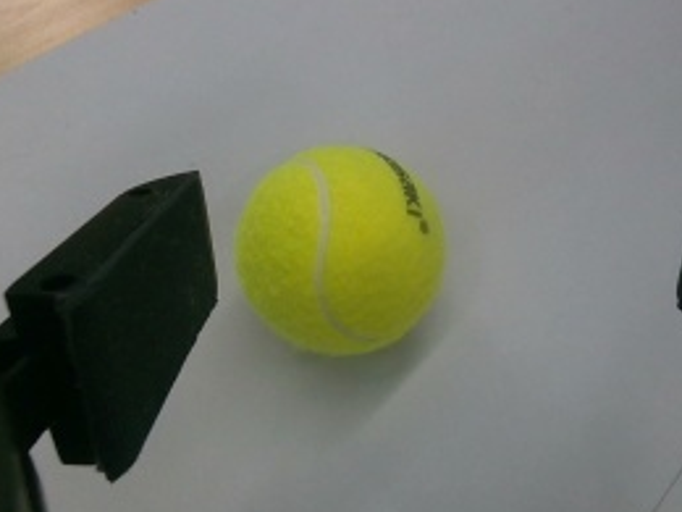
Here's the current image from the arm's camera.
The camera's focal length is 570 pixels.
To grasp the ball, what opening width is needed? 6.0 centimeters
From where this photo was taken, how far away is the ball? 15.5 centimeters
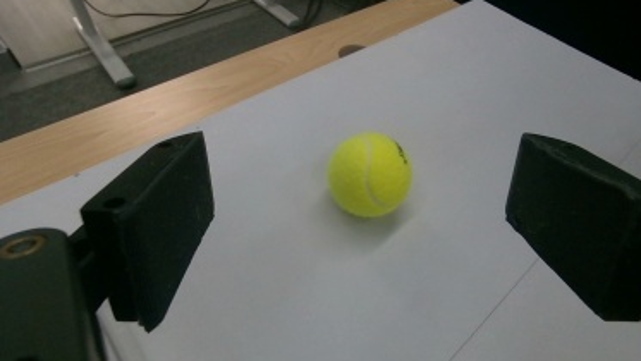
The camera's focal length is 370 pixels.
From where this photo was taken, how far away is the ball? 26.7 centimeters
